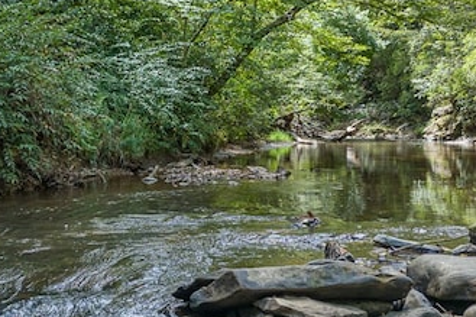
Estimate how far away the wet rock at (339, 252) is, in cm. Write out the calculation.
Opposite edges: (323, 254), (354, 257)
Actual size ≈ 28.1 cm
Size in the image = √((354 − 323)² + (257 − 254)²) = 31 px
Focal length ≈ 520 px
Distance from the camera = focal length × actual size / size in the image = 520 × 28.1 / 31 = 471.4 cm
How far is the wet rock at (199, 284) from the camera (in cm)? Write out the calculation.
Opposite edges: (180, 300), (220, 270)
Actual size ≈ 36.8 cm
Size in the image = √((220 − 180)² + (300 − 270)²) = 50 px
Distance from the camera = focal length × actual size / size in the image = 520 × 36.8 / 50 = 382.7 cm
